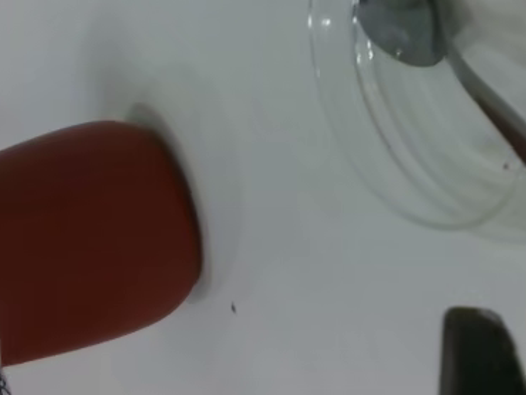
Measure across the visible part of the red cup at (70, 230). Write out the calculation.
Real size: about 8.7 cm
Edges: (40, 136), (105, 339)
Size in pixels = sqrt((105 - 40)^2 + (339 - 136)^2) = 213 px
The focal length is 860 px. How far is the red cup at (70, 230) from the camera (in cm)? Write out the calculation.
Depth = focal length * real size / size in pixels = 860 * 8.7 / 213 = 35.1 cm
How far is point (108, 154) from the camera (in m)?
0.350
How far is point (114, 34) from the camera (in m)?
0.387
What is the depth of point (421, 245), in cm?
22.9
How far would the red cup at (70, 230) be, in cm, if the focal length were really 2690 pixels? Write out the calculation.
Depth = focal length * real size / size in pixels = 2690 * 8.7 / 213 = 109.9 cm
